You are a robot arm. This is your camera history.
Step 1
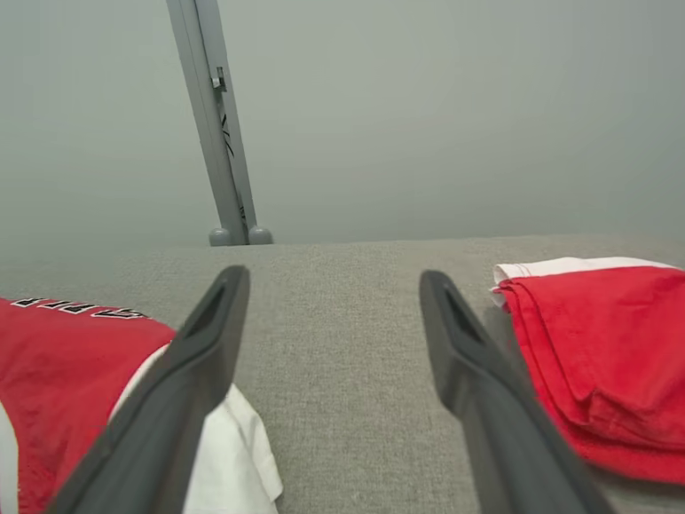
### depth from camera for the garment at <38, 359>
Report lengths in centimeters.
23.1

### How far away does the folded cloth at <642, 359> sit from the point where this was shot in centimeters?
23.5

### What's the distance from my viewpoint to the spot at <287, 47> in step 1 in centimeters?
59.6

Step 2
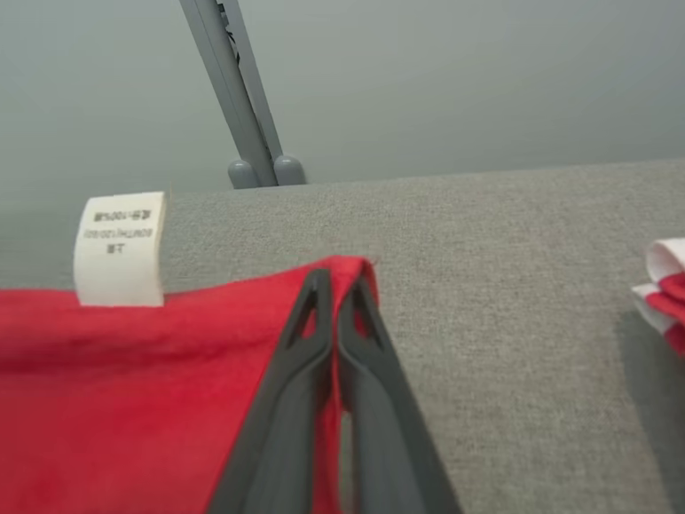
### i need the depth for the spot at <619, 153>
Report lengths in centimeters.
51.7

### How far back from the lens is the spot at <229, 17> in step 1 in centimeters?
58.0

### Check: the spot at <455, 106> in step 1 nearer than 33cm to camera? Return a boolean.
False

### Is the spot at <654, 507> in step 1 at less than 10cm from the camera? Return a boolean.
False

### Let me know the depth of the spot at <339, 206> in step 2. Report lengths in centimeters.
27.7

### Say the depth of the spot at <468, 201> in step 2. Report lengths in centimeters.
26.2

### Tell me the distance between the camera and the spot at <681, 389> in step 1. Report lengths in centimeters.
21.6

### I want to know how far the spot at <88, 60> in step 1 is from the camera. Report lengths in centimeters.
61.6

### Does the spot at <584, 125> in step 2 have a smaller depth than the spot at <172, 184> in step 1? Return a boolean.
True

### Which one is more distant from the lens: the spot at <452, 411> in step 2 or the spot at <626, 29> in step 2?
spot at <626, 29> in step 2

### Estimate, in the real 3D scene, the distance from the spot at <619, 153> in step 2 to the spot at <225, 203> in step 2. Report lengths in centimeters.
47.2

